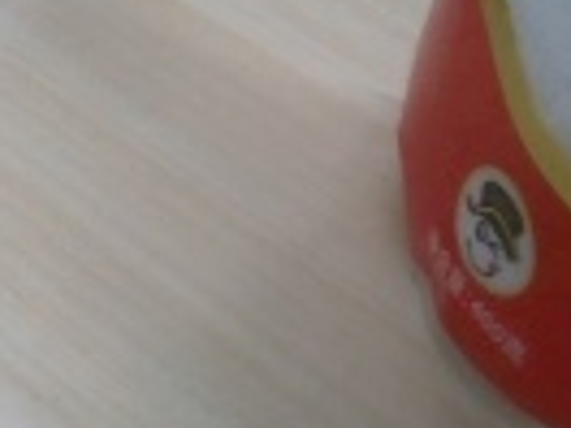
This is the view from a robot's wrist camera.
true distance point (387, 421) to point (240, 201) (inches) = 2
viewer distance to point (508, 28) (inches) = 6
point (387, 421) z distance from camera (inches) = 7
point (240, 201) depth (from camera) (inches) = 8
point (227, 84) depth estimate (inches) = 9
